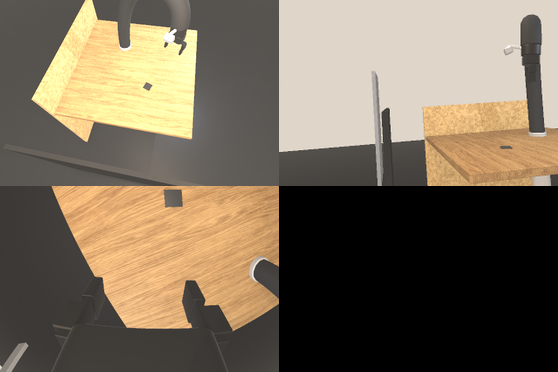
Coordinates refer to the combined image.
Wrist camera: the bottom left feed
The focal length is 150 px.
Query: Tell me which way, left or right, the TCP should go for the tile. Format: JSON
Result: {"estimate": "right"}
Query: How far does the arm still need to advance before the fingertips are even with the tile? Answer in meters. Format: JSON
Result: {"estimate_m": 0.287}
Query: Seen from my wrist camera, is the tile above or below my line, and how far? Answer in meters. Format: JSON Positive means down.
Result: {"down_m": -0.086}
